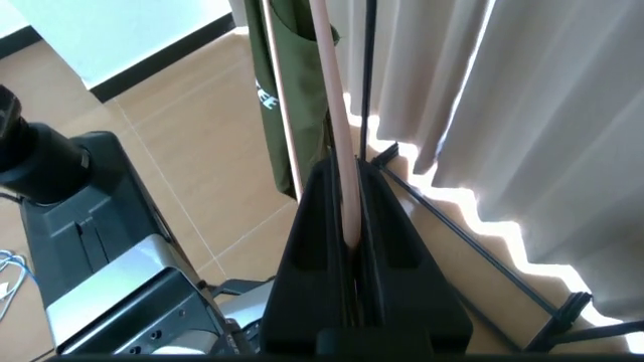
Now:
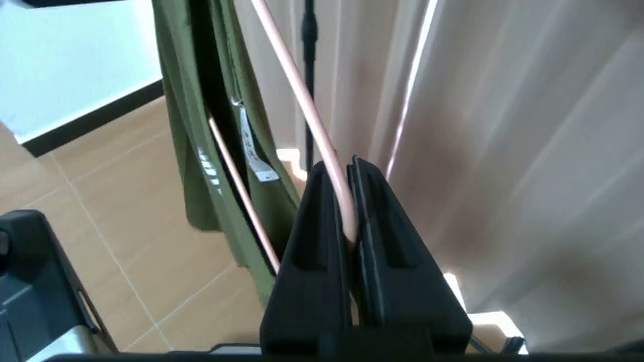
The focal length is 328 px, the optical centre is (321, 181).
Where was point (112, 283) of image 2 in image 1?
[175, 218]
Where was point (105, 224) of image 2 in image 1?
[166, 165]
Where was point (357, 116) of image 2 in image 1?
[421, 47]
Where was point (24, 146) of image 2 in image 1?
[92, 92]
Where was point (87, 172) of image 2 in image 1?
[147, 116]
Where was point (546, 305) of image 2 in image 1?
[627, 260]
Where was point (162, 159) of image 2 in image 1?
[216, 103]
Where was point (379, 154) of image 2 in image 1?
[443, 91]
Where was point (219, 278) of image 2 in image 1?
[272, 218]
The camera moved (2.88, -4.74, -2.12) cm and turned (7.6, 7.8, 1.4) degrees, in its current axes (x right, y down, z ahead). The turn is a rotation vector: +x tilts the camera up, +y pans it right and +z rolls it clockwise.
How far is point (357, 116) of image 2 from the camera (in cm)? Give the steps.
Match in image 1: (421, 47)
Lens distortion: small
With the camera's turn undone = (421, 47) rotated by (-7.6, -7.8, -1.4) degrees = (368, 97)
Parallax in y = 97 − 116 = -19 px
Pixels from centre = 97 − 181 = -84 px
Depth = (focal length × move down − pixels from centre × move ahead) / parallax = (328 × (-4.74) − (-84) × (-2.12)) / (-19) = (-1554.72 − 178.08) / (-19) = -1732.8 / (-19) = 91.2 cm
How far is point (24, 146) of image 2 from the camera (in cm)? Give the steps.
Match in image 1: (92, 92)
Lens distortion: small
With the camera's turn undone = (92, 92) rotated by (-7.6, -7.8, -1.4) degrees = (24, 137)
Parallax in y = 137 − 146 = -9 px, too small to triangulate
Depth ≈ 148.4 cm
